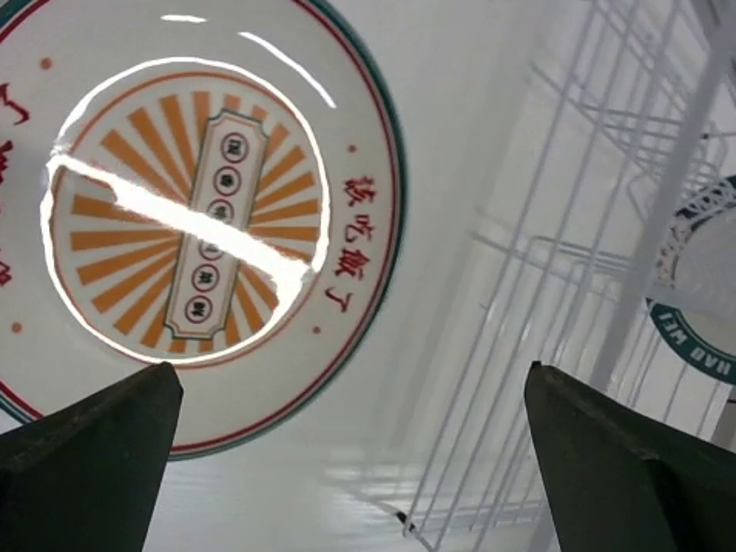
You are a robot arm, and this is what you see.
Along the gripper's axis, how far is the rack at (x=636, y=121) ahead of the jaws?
About 321 millimetres

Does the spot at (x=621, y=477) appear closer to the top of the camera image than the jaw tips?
No

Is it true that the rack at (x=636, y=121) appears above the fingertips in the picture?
Yes

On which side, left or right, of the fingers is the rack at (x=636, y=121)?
Right

